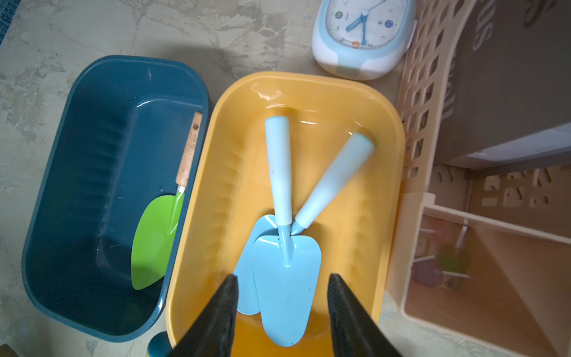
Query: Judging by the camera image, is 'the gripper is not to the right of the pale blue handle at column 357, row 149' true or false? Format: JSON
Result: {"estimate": "true"}
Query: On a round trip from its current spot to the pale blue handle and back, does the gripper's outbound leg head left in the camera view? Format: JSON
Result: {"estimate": "no"}
